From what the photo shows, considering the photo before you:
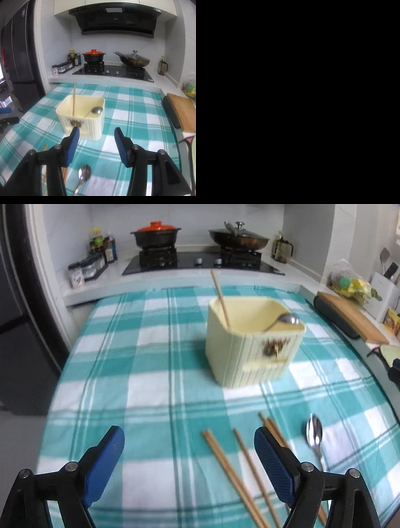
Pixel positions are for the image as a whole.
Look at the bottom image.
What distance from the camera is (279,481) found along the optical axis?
2.78 inches

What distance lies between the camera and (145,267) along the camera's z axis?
0.702 m

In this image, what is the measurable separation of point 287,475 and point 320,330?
2.031 ft

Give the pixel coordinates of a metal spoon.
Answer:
[283,321]

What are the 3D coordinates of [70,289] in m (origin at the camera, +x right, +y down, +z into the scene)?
(-0.538, -0.339, 0.592)

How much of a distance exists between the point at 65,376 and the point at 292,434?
485 millimetres

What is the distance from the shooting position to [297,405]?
0.321 meters

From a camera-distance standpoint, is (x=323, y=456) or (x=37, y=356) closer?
(x=323, y=456)

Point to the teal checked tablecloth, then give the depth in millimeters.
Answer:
[142, 366], 373 millimeters

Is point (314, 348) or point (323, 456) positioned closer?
point (323, 456)

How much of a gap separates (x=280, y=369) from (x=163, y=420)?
0.240m

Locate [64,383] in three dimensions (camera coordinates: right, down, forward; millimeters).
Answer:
(-298, 34, 325)

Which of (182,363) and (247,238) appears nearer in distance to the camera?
(182,363)

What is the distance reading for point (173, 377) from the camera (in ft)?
1.168

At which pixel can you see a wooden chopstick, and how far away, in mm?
(221, 299), 335 mm

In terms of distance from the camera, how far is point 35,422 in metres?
0.944

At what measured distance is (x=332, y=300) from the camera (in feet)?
1.834

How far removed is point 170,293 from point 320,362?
0.535 m

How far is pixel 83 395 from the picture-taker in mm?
308

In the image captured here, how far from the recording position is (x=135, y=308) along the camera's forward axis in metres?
0.553

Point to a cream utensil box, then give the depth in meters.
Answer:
[251,342], 0.267 meters
